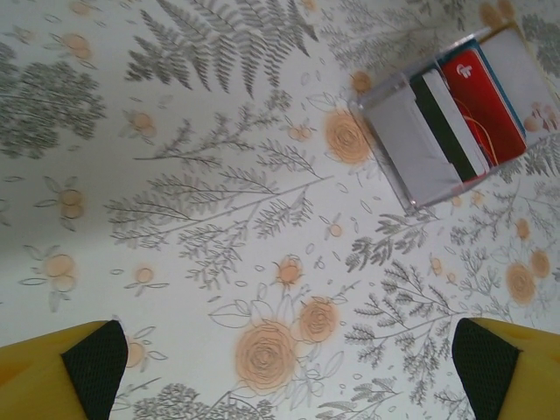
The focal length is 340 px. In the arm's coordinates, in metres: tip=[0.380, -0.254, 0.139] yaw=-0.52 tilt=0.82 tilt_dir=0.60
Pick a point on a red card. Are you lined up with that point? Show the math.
Red card: at (485, 109)
Where the gripper would land if lowered vertically: (203, 319)
Gap right in the picture ≈ 0.189 m
Gap up in the picture ≈ 0.145 m
Picture right, in the arm's axes = (cos(yaw), sin(yaw)) = (cos(-0.52), sin(-0.52)) = (0.868, -0.497)
Picture up, in the arm's axes = (-sin(yaw), cos(yaw)) = (0.497, 0.868)
Move = gap right · picture right + gap up · picture up = 0.189 · (0.868, -0.497) + 0.145 · (0.497, 0.868) = (0.236, 0.032) m
Goal = tip + move = (0.380, -0.254) + (0.236, 0.032) = (0.616, -0.222) m
Length of the move = √(0.236² + 0.032²) = 0.238 m
Lined up (within 0.02 m)? 0.238 ≥ 0.02, so no
